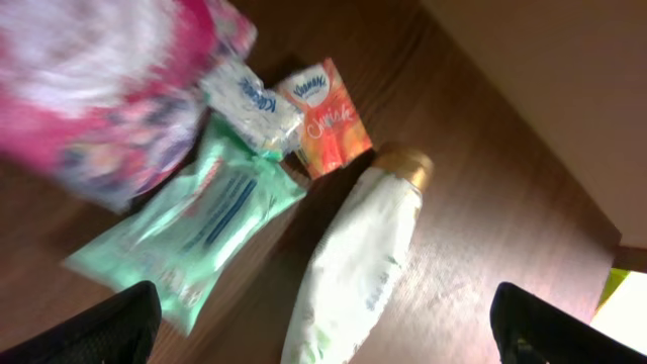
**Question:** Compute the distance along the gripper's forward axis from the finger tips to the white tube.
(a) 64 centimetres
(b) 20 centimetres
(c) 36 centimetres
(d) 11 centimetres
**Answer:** d

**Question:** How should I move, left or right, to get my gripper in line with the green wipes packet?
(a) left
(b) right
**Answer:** a

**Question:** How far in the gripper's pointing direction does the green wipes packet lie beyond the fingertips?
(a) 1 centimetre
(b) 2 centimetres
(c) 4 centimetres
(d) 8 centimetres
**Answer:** d

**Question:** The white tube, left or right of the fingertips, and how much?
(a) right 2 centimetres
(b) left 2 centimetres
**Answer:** a

